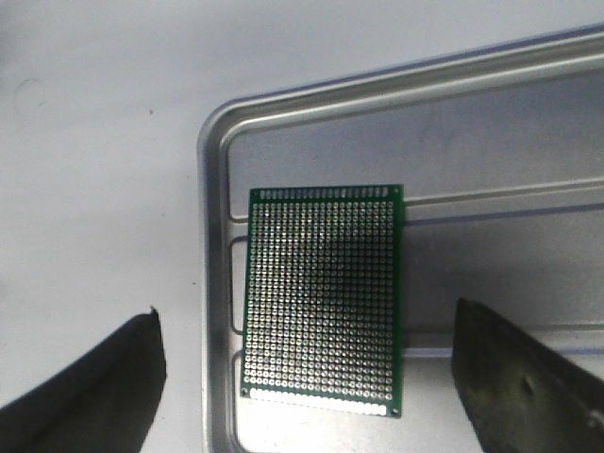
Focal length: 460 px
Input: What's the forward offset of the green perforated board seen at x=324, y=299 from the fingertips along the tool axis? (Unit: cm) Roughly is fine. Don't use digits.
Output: Five centimetres.
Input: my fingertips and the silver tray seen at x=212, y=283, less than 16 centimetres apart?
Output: Yes.
